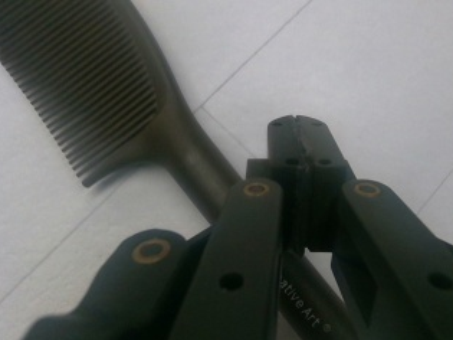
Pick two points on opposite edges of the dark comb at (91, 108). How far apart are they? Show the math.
Physical span ≈ 5.0 cm
Edges: (53, 136), (162, 58)
Apparent span = √((162 − 53)² + (136 − 58)²) = 134 px
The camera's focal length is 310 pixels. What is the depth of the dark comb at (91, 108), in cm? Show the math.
Depth = focal length × physical span / apparent span = 310 × 5.0 / 134 = 11.6 cm
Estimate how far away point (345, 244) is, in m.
0.080
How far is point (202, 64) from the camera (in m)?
0.123
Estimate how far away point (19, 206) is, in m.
0.112
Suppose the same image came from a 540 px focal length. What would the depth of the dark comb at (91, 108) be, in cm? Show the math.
Depth = focal length × physical span / apparent span = 540 × 5.0 / 134 = 20.1 cm
